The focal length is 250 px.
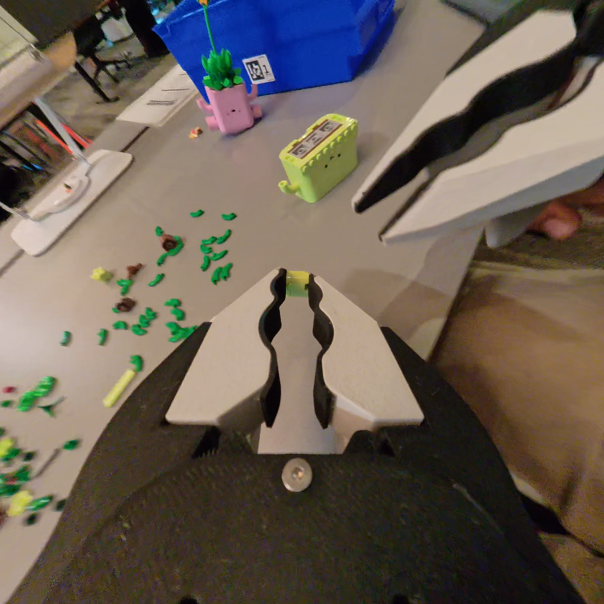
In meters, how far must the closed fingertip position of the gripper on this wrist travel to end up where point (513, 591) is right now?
0.132

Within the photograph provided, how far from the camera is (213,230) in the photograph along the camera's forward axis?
0.898 feet

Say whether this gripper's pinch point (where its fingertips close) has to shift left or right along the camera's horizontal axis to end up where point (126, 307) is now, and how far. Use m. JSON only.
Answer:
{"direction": "left", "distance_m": 0.176}

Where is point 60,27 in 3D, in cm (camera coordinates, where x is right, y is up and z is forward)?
(-31.0, 35.3, 32.6)

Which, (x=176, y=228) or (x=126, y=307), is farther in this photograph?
(x=176, y=228)

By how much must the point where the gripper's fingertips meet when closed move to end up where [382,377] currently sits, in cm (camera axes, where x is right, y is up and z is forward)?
(2.4, -3.7, -7.8)

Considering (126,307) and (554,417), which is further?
(126,307)

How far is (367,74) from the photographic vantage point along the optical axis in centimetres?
31.6

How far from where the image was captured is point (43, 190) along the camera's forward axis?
20.15 inches

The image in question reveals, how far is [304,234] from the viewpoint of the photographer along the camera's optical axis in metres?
0.228

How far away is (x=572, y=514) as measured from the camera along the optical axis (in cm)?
15.0

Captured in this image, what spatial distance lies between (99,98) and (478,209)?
530.1 centimetres

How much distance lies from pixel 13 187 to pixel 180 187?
2.138m

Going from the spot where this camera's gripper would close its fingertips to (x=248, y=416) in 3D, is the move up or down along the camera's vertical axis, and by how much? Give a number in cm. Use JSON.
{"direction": "down", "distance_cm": 4.5}

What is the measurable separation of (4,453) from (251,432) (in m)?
0.299

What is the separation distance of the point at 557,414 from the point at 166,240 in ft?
1.156

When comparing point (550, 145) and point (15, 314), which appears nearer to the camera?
point (550, 145)

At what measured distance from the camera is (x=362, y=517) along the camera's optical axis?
4.5 centimetres

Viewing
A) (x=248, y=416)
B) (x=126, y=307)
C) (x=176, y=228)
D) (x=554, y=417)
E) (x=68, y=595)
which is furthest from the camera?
(x=176, y=228)

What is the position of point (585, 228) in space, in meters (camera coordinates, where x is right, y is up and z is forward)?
(0.843, 0.219, 0.754)

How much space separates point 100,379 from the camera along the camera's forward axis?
22.8 centimetres

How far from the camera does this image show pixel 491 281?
18.5 centimetres

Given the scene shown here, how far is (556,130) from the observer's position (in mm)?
75

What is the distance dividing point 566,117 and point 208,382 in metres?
0.131

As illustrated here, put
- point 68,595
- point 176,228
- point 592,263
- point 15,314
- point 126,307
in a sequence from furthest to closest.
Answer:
point 592,263 > point 15,314 > point 176,228 > point 126,307 > point 68,595

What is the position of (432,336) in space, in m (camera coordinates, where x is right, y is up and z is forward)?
(0.079, -0.021, 0.154)

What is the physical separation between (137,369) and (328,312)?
196 mm
